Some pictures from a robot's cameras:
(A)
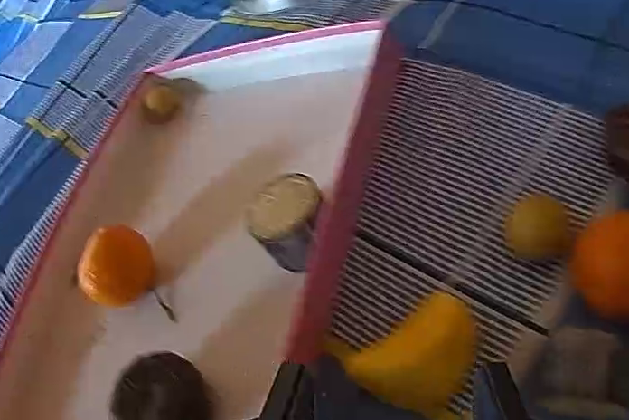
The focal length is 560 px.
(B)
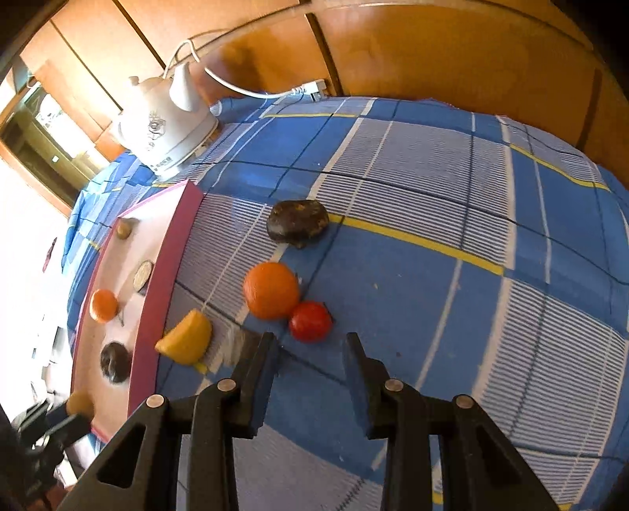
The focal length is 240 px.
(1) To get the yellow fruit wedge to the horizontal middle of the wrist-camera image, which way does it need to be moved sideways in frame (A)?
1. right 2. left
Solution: 2
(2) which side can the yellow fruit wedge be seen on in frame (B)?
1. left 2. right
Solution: 1
